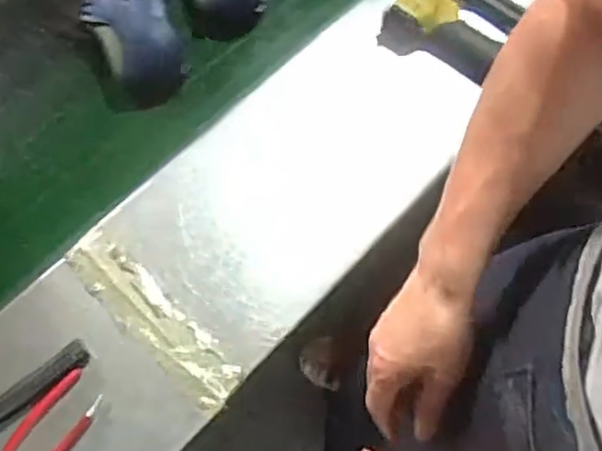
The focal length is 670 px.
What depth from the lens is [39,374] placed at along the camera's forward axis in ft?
2.157

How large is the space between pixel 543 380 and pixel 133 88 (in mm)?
573

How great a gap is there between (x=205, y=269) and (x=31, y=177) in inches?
10.12

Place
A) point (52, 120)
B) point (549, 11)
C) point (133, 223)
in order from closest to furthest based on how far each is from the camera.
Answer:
point (549, 11), point (133, 223), point (52, 120)

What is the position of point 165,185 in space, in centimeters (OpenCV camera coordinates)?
(-15.4, -4.6, 74.5)

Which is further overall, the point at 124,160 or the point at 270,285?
the point at 124,160

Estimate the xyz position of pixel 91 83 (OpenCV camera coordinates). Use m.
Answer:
(-0.264, -0.179, 0.806)

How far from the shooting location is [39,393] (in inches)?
25.92

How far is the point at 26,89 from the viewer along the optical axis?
2.662 ft

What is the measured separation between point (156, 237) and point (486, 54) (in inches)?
17.72

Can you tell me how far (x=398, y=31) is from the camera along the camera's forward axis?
804mm

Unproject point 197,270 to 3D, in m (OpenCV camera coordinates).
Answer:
(-0.110, 0.044, 0.707)

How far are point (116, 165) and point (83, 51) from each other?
15.4 centimetres

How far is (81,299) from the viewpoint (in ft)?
2.313

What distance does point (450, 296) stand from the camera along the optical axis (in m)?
0.511

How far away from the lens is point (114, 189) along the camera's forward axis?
2.745 feet

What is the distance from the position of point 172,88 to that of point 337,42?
0.218 metres

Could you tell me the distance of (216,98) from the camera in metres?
0.843

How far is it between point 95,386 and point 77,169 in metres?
0.269

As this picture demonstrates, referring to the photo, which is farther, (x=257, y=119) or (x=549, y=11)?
(x=257, y=119)

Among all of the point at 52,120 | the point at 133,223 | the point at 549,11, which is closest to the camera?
the point at 549,11

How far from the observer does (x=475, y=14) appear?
2.767ft
